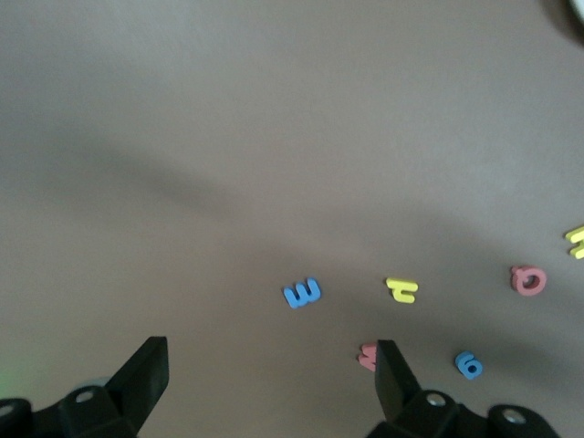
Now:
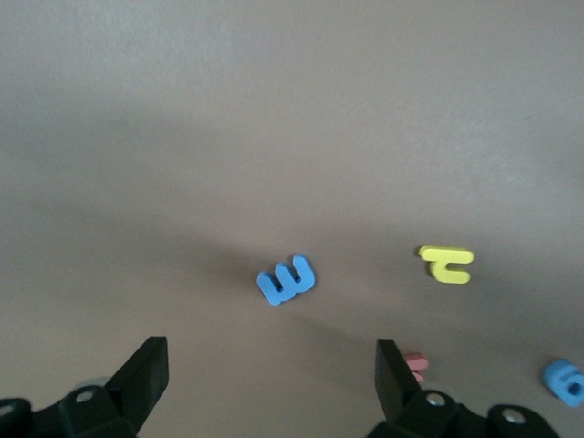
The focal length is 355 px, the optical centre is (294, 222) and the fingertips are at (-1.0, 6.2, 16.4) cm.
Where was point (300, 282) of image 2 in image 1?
[311, 295]
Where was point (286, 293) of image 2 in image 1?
[302, 301]
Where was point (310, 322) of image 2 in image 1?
[315, 321]
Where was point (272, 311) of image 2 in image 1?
[291, 312]
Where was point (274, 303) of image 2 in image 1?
[293, 307]
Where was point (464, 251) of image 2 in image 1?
[412, 283]
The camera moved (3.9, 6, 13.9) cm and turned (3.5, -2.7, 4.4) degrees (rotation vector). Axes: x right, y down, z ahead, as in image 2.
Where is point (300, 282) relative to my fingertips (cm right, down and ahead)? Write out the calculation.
Same point in image 1: (311, 295)
Lens distortion: small
Corrected for the turn = (311, 295) rotated by (-3.5, 2.7, -4.4) degrees = (335, 316)
Disparity in x = 335 − 300 = 35 px
Pixels from centre = 335 − 294 = 41 px
Depth = (focal length × move right − pixels from centre × move ahead) ÷ disparity = (355 × 3.9 − 41 × 13.9) ÷ 35 = (1384.5 − 569.9) ÷ 35 = 814.6 ÷ 35 = 23.3 cm
Right of the camera = (x − centre x) × depth ÷ focal length = (300 − 294) × 23.3 ÷ 355 = 0.4 cm
Down from the camera = (y − centre y) × depth ÷ focal length = (282 − 222) × 23.3 ÷ 355 = 3.9 cm
Offset = (right, down, depth) − fingertips = (0.4, 3.9, 23.3) − (-1.0, 6.2, 16.4) = (1.4, -2.3, 6.9) cm
Is that point where the fingertips would close? no
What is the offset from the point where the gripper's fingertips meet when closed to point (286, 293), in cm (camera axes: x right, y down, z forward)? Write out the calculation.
Same point in image 1: (302, 301)
Lens distortion: small
Corrected for the turn = (302, 301) rotated by (-3.5, 2.7, -4.4) degrees = (326, 323)
Disparity in x = 326 − 286 = 40 px
Pixels from centre = 326 − 294 = 32 px
Depth = (focal length × move right − pixels from centre × move ahead) ÷ disparity = (355 × 3.9 − 32 × 13.9) ÷ 40 = (1384.5 − 444.8) ÷ 40 = 939.7 ÷ 40 = 23.5 cm
Right of the camera = (x − centre x) × depth ÷ focal length = (286 − 294) × 23.5 ÷ 355 = -0.5 cm
Down from the camera = (y − centre y) × depth ÷ focal length = (293 − 222) × 23.5 ÷ 355 = 4.7 cm
Offset = (right, down, depth) − fingertips = (-0.5, 4.7, 23.5) − (-1.0, 6.2, 16.4) = (0.5, -1.5, 7.1) cm
Is that point where the fingertips would close? no
